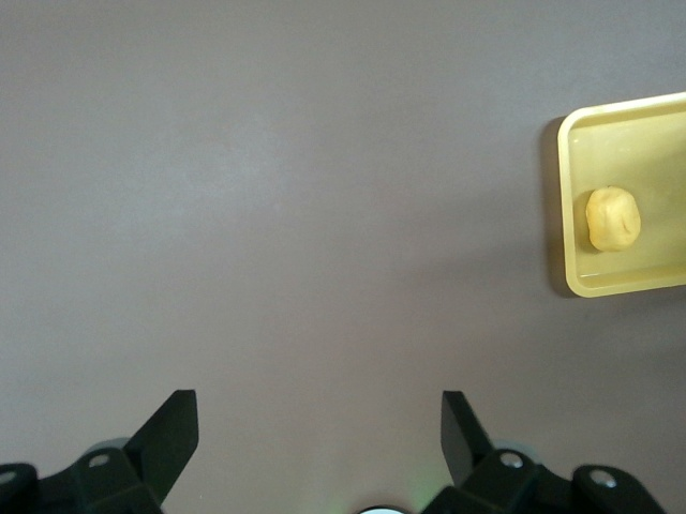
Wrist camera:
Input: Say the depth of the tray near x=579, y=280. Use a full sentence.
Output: The range from the camera to the tray near x=579, y=280 is 60.4 centimetres.
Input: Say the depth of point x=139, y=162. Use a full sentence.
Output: The range from the camera to point x=139, y=162 is 60.0 centimetres.
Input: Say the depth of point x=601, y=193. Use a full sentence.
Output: The range from the camera to point x=601, y=193 is 56.6 centimetres.
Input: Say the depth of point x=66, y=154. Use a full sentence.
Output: The range from the camera to point x=66, y=154 is 60.1 centimetres.
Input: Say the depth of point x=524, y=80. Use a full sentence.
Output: The range from the camera to point x=524, y=80 is 56.3 centimetres.
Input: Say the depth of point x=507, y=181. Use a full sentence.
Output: The range from the camera to point x=507, y=181 is 58.9 centimetres.
